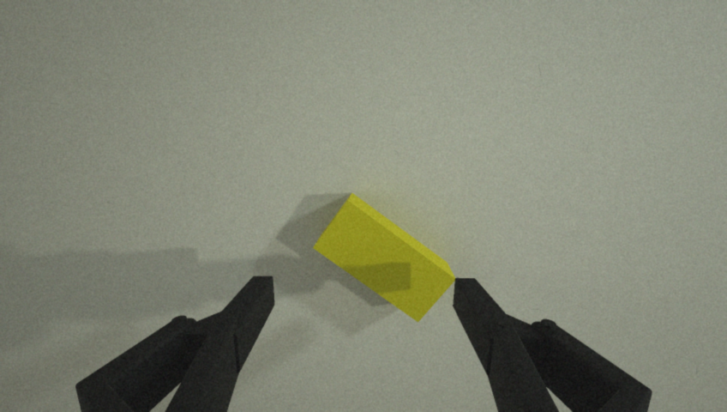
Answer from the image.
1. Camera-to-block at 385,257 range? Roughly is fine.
17 cm.
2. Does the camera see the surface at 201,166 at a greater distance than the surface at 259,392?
No.
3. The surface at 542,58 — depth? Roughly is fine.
17 cm.
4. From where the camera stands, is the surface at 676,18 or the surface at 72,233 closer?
The surface at 676,18.
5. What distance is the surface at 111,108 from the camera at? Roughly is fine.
19 cm.
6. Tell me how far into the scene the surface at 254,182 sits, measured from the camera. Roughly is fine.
19 cm.
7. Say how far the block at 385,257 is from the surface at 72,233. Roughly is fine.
20 cm.
